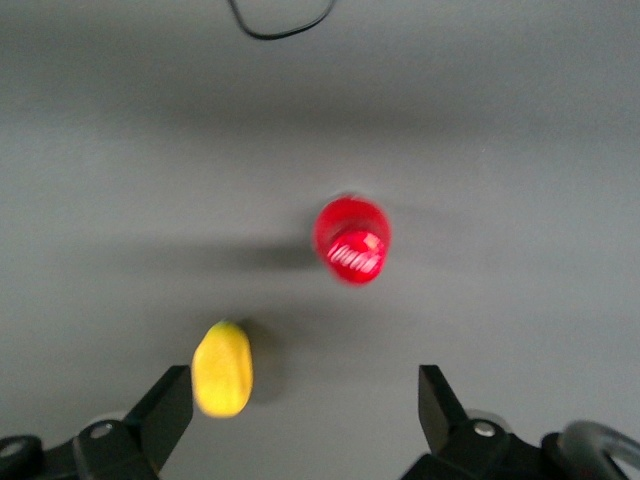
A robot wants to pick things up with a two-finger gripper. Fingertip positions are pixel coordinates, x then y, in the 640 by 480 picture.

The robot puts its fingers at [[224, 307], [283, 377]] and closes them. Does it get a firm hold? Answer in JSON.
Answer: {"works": false, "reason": "slips"}

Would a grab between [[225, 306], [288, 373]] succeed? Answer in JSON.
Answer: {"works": false, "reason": "slips"}

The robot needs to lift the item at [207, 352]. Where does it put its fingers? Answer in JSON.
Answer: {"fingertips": [[198, 328], [257, 396]]}

